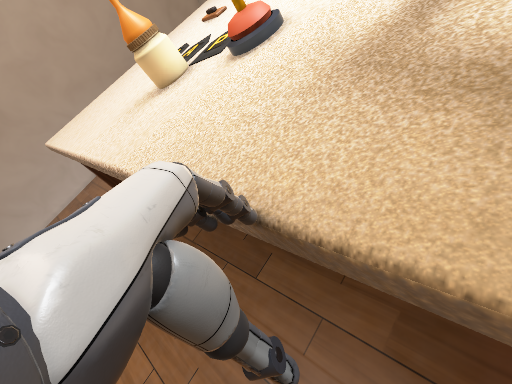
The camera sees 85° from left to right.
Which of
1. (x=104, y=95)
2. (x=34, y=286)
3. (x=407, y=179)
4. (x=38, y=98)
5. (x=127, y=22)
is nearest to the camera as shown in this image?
(x=34, y=286)

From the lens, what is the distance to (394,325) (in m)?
0.759

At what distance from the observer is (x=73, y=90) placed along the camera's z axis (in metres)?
2.914

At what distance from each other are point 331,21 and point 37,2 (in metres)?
3.434

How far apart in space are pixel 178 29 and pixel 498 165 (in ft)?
5.625

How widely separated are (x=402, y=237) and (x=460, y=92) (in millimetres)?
121

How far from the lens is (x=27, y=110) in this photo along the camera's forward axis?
8.863 ft

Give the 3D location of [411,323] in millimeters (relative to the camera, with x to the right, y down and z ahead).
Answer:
(409, 346, 742)

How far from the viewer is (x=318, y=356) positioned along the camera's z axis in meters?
0.807

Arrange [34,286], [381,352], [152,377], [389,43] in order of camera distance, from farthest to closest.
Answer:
[152,377] → [381,352] → [389,43] → [34,286]

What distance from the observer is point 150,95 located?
2.488 ft

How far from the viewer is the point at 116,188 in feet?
0.358

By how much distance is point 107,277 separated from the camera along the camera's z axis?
7.3 cm

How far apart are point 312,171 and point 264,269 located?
37.05 inches

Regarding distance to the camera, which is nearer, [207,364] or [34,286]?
[34,286]

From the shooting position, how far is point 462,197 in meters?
0.148

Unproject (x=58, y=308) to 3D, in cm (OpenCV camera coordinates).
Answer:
(-4.4, 2.6, 6.3)

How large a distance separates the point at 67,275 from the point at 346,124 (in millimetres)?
223

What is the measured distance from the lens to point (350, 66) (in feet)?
0.976

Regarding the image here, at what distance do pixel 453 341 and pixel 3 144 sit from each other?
352.8 cm

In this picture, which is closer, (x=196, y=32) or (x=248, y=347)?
(x=248, y=347)

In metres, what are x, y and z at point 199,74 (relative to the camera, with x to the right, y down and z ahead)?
(-0.125, -0.259, 0.623)

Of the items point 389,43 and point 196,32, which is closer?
point 389,43
